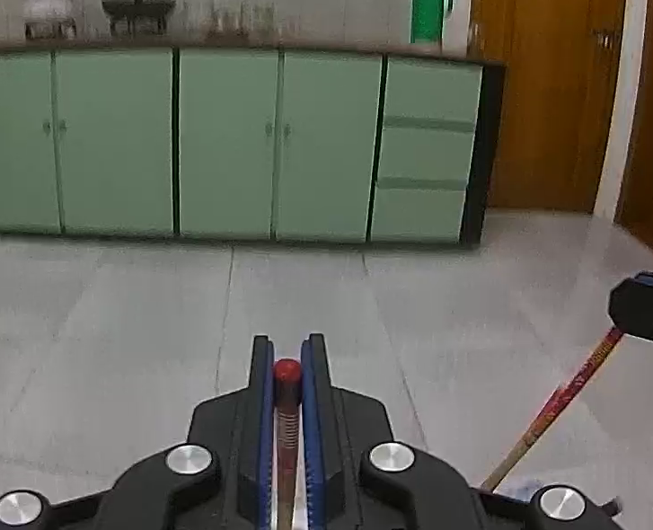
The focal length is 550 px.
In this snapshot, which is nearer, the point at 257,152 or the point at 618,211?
the point at 257,152

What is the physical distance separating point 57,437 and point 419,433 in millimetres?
844

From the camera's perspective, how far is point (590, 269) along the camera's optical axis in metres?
2.142

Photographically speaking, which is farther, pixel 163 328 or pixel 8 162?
pixel 8 162

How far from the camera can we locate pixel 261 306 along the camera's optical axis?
1.741 m

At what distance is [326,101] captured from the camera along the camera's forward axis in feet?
6.168

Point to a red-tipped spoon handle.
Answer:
[285,415]

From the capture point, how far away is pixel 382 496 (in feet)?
0.246

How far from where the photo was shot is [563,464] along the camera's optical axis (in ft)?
3.825

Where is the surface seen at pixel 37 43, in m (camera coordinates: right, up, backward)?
(-1.052, 0.792, -1.687)

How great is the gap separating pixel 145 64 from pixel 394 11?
115.8cm

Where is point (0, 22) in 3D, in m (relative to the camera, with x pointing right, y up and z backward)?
(-1.518, 1.109, -2.054)

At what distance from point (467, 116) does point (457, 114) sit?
41 millimetres

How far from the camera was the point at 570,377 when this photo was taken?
1.477 meters

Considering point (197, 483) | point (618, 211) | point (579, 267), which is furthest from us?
point (618, 211)

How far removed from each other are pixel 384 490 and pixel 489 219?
8.699 ft

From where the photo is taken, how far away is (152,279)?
1826 millimetres

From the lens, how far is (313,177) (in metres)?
2.005
